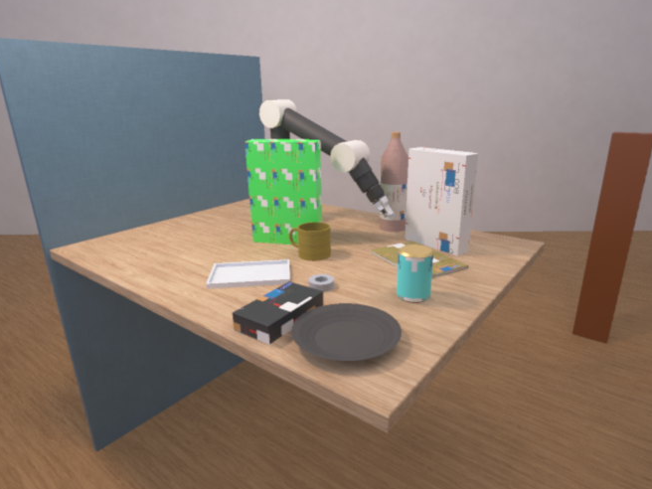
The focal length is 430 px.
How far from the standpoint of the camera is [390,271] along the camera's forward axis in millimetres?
1077

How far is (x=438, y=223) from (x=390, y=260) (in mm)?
194

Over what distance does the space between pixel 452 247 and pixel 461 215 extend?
0.098 meters

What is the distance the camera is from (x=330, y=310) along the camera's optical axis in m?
0.855

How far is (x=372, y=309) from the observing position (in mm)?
848

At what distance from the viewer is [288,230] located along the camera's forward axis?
127.1 centimetres

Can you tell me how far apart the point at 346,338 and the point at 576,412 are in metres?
1.387

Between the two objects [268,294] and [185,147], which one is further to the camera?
[185,147]

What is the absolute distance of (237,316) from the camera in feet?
2.637

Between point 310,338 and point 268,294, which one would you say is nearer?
point 310,338

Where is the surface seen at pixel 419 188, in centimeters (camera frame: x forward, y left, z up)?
(122.2, -27.0, 16.1)

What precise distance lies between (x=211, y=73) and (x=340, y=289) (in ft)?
3.531

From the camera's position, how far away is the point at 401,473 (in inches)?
55.81

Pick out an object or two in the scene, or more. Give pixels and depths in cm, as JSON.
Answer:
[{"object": "bottle", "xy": [395, 184], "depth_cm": 133.2}, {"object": "plate", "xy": [346, 332], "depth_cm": 79.9}, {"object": "box", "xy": [283, 187], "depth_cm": 123.1}]

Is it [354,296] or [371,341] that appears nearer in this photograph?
[371,341]

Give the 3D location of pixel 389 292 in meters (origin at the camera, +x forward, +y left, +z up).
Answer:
(0.964, -0.143, -0.110)

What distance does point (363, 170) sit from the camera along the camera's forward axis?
1230 mm

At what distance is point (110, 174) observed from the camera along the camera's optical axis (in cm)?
138.4
